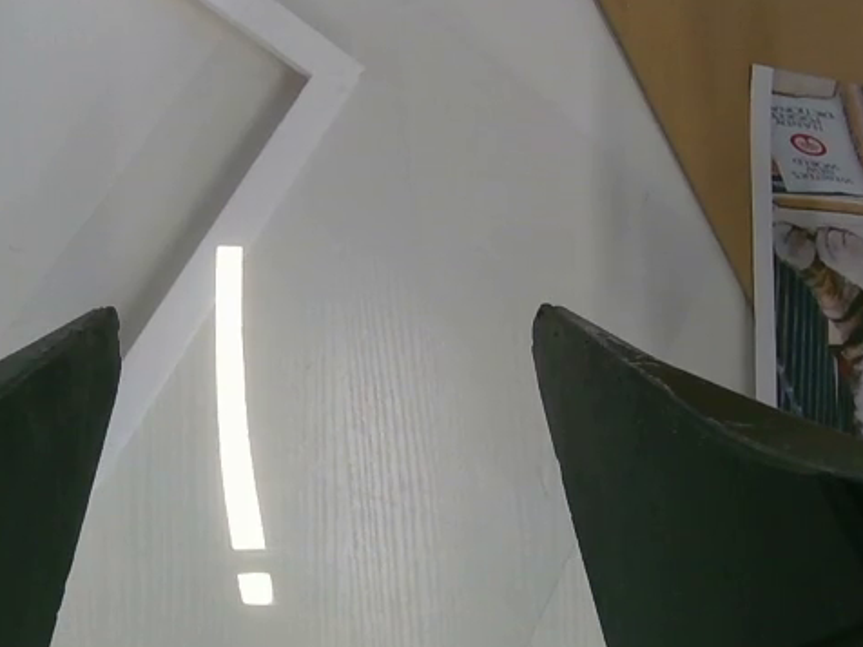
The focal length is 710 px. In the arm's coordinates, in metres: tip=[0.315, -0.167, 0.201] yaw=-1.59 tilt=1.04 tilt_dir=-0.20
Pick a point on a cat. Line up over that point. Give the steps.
Cat: at (849, 276)
Spot straight below the gripper: (211, 336)
Gap right in the picture ≈ 0.401 m
Gap up in the picture ≈ 0.037 m
Picture right, in the arm's axes = (cos(yaw), sin(yaw)) = (cos(-1.59), sin(-1.59)) = (-0.019, -1.000)
Picture up, in the arm's axes = (-sin(yaw), cos(yaw)) = (1.000, -0.019)
Move = gap right × picture right + gap up × picture up = 0.401 × (-0.019, -1.000) + 0.037 × (1.000, -0.019) = (0.029, -0.402) m
Target = tip + move = (0.315, -0.167) + (0.029, -0.402) = (0.344, -0.569) m
Distance to move = √(0.029² + (-0.402)²) = 0.403 m
Lined up before the move (within 0.02 m)? 0.403 ≥ 0.02, so no
